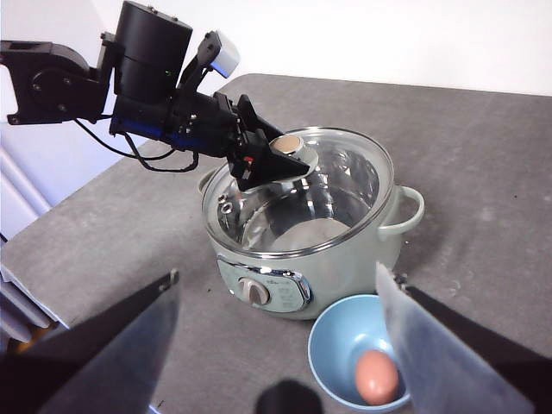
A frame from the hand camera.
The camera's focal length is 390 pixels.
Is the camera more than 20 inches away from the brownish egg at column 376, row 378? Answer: No.
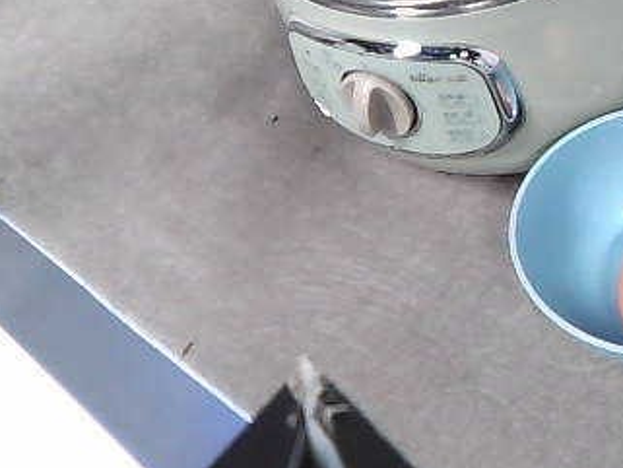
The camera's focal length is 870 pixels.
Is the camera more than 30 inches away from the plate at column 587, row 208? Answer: No.
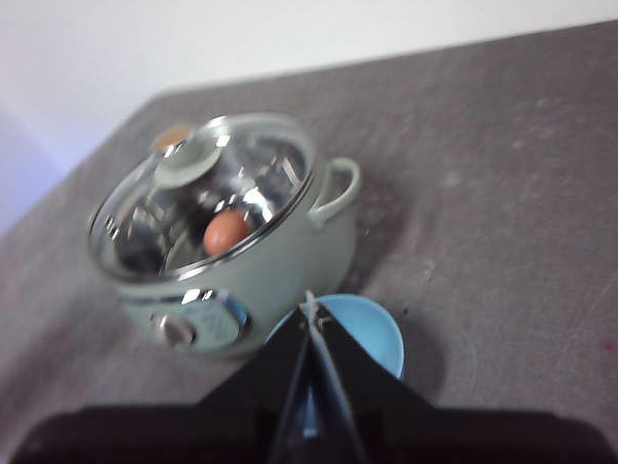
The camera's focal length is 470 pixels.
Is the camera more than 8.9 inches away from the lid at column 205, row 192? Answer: Yes.
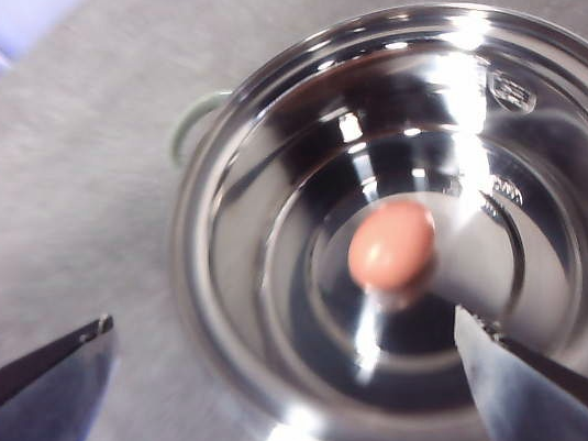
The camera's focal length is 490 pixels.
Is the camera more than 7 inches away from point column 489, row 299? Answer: Yes.
